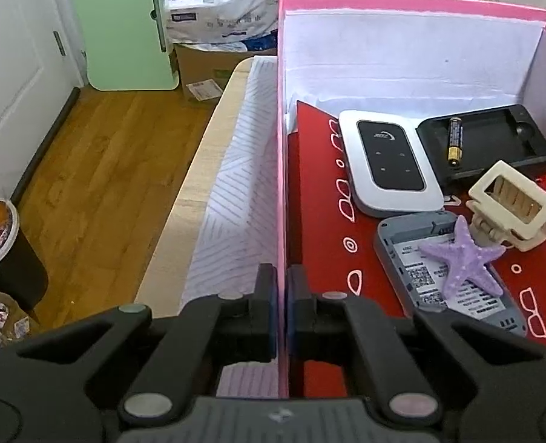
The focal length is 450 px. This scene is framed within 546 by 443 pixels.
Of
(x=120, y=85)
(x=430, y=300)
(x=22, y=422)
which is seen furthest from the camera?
(x=120, y=85)

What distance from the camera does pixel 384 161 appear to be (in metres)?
0.295

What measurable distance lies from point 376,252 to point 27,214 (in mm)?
1260

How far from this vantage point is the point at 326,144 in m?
0.301

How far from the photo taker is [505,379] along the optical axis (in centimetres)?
6.4

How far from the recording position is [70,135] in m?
1.437

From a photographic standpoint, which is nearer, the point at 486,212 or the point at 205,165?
the point at 486,212

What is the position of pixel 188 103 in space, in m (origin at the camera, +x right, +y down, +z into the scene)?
(-0.282, -0.389, 1.466)

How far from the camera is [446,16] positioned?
281mm

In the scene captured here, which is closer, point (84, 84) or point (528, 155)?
point (528, 155)

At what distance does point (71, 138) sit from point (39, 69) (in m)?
0.262

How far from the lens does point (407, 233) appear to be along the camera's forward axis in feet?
0.845

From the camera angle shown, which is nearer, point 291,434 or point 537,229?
point 291,434

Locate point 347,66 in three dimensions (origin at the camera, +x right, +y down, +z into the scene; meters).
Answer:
(0.054, -0.112, 0.316)

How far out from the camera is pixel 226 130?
0.357 meters

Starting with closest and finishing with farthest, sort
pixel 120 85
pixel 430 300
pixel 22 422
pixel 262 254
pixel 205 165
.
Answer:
pixel 22 422 < pixel 430 300 < pixel 262 254 < pixel 205 165 < pixel 120 85

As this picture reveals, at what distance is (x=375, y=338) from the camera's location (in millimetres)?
81

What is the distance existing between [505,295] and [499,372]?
0.182 metres

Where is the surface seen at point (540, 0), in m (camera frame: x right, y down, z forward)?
(0.639, -0.507, 0.854)

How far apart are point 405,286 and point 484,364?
16.9 cm

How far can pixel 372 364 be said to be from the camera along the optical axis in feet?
0.236

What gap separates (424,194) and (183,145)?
115.8cm

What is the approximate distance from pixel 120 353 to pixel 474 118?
12.11 inches
